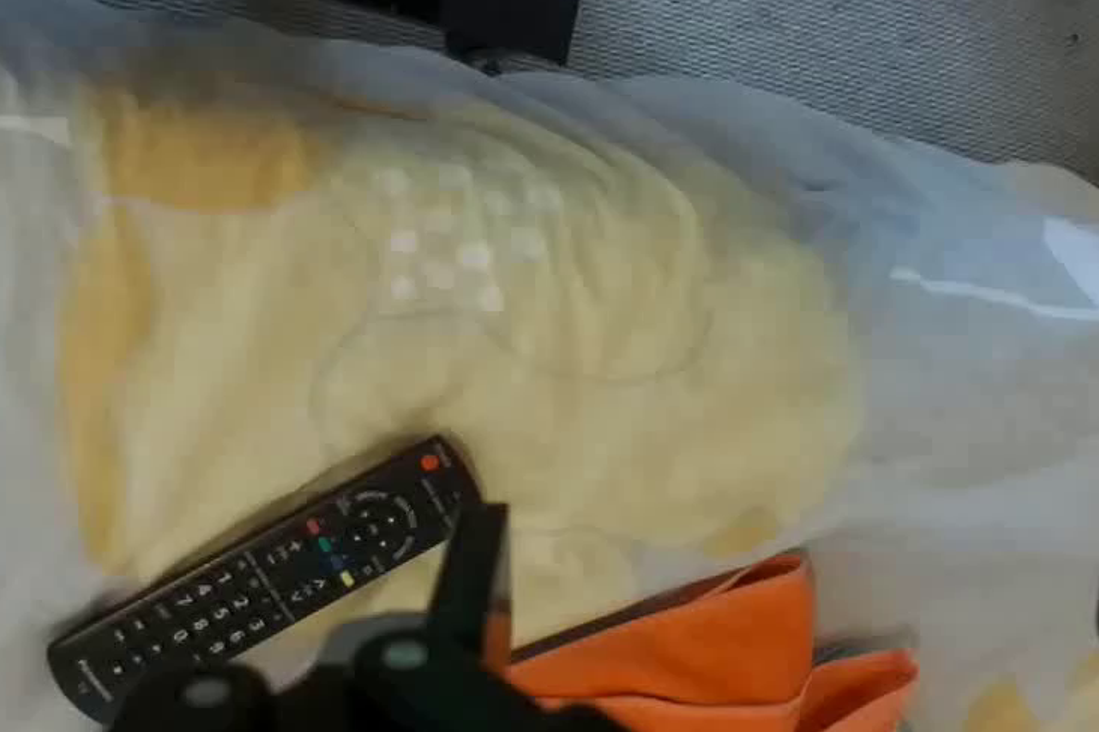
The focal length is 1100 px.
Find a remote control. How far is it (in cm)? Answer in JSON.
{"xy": [360, 529], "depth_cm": 53.1}
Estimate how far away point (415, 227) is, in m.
0.517
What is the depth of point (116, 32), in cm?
49.7
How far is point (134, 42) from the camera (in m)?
0.496
